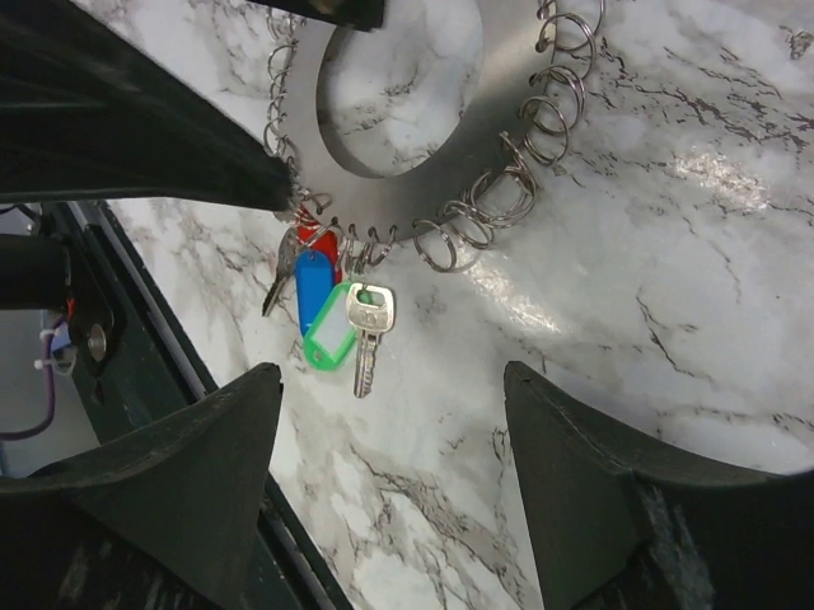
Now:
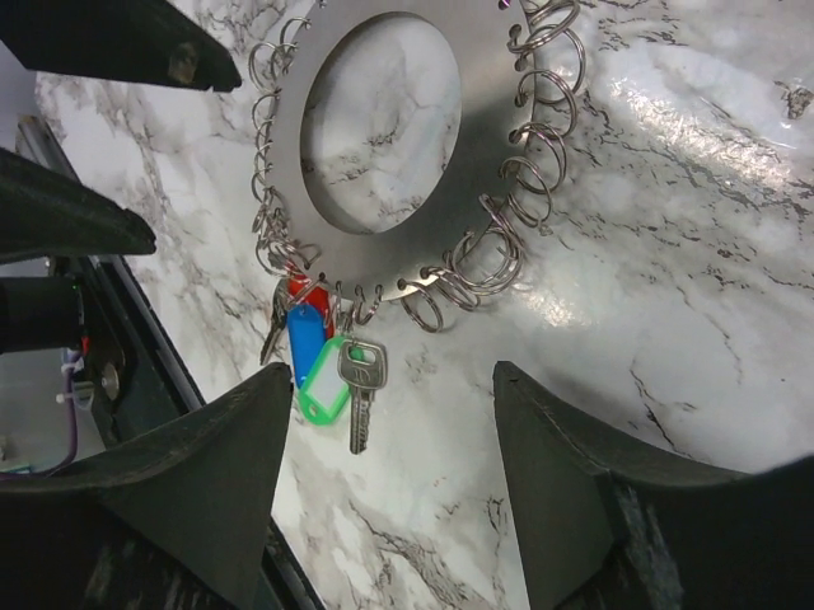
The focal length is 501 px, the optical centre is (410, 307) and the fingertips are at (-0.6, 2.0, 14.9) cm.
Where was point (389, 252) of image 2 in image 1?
[405, 193]
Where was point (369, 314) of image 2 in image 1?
[381, 255]
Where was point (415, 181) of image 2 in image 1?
[431, 128]
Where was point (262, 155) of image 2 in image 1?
[276, 105]
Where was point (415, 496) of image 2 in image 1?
[419, 434]
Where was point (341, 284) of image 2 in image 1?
[354, 226]
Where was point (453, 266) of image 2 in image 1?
[469, 204]
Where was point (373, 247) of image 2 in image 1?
[388, 189]
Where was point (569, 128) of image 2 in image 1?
[586, 73]
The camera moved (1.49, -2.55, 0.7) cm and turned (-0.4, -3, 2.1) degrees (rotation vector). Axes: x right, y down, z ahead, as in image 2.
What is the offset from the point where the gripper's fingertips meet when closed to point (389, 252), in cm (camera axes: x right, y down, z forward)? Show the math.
Same point in image 1: (405, 193)
Lens distortion: small
Without the rotation = (405, 193) rotated by (0.4, 3, -2.1) degrees = (427, 189)
Disparity in y = 189 - 252 = -63 px
Pixels from centre = 189 - 307 = -118 px
Depth = (focal length * move down - pixels from centre * move ahead) / disparity = (501 * (-2.55) - (-118) * 0.7) / (-63) = (-1277.55 - (-82.6)) / (-63) = -1194.95 / (-63) = 19.0 cm
Right of the camera = (x - centre x) * depth / focal length = (389 - 410) * 19.0 / 501 = -0.8 cm
Down from the camera = (y - centre y) * depth / focal length = (252 - 307) * 19.0 / 501 = -2.1 cm
From the fingertips = (right, down, depth) - fingertips = (-0.8, -2.1, 19.0) - (-0.6, 2.0, 14.9) = (-0.2, -4.1, 4.1) cm
Would closing now pinch that exact spot? no
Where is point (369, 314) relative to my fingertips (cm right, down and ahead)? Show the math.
Same point in image 1: (381, 255)
Lens distortion: small
Without the rotation = (381, 255) rotated by (0.4, 3, -2.1) degrees = (405, 252)
Disparity in y = 252 - 314 = -62 px
Pixels from centre = 252 - 307 = -55 px
Depth = (focal length * move down - pixels from centre * move ahead) / disparity = (501 * (-2.55) - (-55) * 0.7) / (-62) = (-1277.55 - (-38.5)) / (-62) = -1239.05 / (-62) = 20.0 cm
Right of the camera = (x - centre x) * depth / focal length = (369 - 410) * 20.0 / 501 = -1.6 cm
Down from the camera = (y - centre y) * depth / focal length = (314 - 307) * 20.0 / 501 = 0.3 cm
From the fingertips = (right, down, depth) - fingertips = (-1.6, 0.3, 20.0) - (-0.6, 2.0, 14.9) = (-1.0, -1.7, 5.1) cm
Would closing now pinch that exact spot? no
